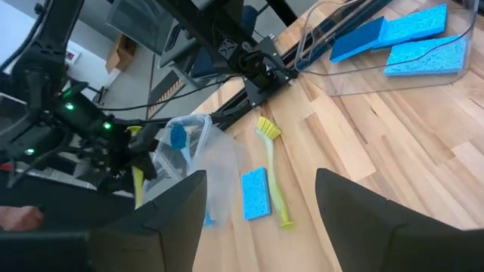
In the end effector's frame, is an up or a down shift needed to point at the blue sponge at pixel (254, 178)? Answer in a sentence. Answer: To aim directly at the blue sponge at pixel (254, 178), the end effector must shift, in its own frame, down.
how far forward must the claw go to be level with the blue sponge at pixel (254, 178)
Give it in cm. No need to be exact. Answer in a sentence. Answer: The remaining forward travel before the fingers are even with the blue sponge at pixel (254, 178) is 38 cm.
